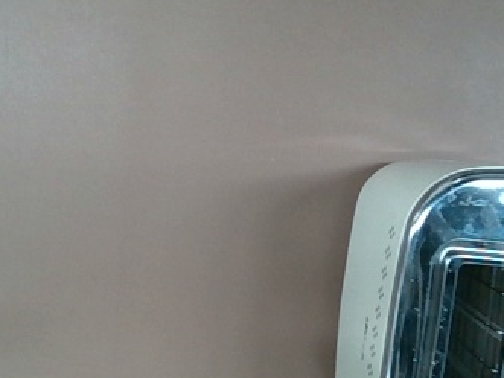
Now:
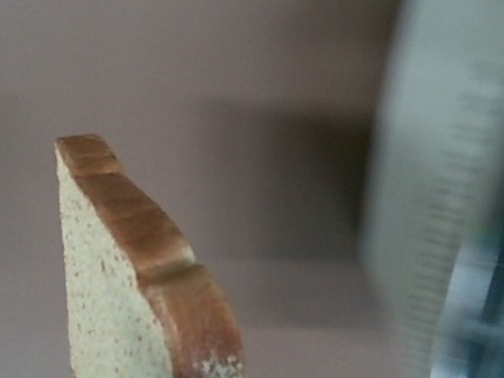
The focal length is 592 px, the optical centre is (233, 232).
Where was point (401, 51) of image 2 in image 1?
[352, 233]
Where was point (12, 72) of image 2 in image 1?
[76, 241]
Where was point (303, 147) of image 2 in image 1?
[287, 307]
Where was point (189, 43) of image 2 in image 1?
[205, 227]
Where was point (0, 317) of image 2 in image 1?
out of view
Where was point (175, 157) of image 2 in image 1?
[189, 311]
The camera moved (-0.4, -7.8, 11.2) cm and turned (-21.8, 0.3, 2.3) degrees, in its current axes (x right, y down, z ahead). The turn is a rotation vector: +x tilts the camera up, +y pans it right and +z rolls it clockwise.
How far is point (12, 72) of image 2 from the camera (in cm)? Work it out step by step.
Match in image 1: (76, 241)
Lens distortion: small
With the camera's turn undone = (76, 241) rotated by (21.8, -0.3, -2.3) degrees = (58, 13)
Disparity in y = 13 - 72 = -59 px
Pixels from centre = 13 - 232 = -219 px
Depth = (focal length * move down - pixels from centre * move ahead) / disparity = (592 * (-7.8) - (-219) * 11.2) / (-59) = (-4617.6 - (-2452.8)) / (-59) = -2164.8 / (-59) = 36.7 cm
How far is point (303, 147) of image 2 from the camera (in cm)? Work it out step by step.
Match in image 1: (287, 307)
Lens distortion: small
With the camera's turn undone = (287, 307) rotated by (21.8, -0.3, -2.3) degrees = (284, 76)
Disparity in y = 76 - 147 = -71 px
Pixels from centre = 76 - 232 = -156 px
Depth = (focal length * move down - pixels from centre * move ahead) / disparity = (592 * (-7.8) - (-156) * 11.2) / (-71) = (-4617.6 - (-1747.2)) / (-71) = -2870.4 / (-71) = 40.4 cm
